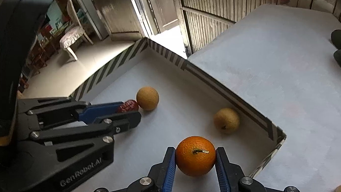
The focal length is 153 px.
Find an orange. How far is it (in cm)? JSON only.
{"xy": [195, 155], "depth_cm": 10.6}
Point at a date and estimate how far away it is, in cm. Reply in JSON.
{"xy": [128, 106], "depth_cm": 15.4}
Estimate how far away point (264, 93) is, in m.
0.166
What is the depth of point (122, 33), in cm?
172.0
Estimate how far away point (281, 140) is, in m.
0.106
